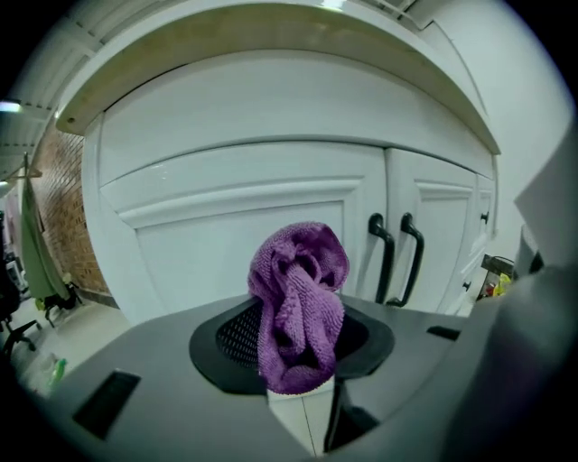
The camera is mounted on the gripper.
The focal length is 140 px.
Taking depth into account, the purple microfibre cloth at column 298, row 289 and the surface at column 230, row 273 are 2.6 in apart.
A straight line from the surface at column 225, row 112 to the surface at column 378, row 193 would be 5.5 in long.
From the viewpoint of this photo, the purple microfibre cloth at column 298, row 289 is 2.8 in away.
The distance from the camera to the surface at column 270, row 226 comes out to 4.1 in.
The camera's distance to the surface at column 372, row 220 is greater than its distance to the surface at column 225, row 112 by 1.4 in.
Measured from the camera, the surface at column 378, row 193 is 4.2 in away.
